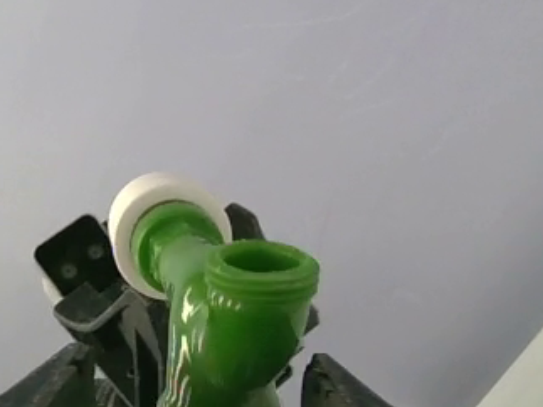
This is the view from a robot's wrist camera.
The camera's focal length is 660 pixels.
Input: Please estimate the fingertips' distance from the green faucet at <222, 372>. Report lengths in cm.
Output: 0.9
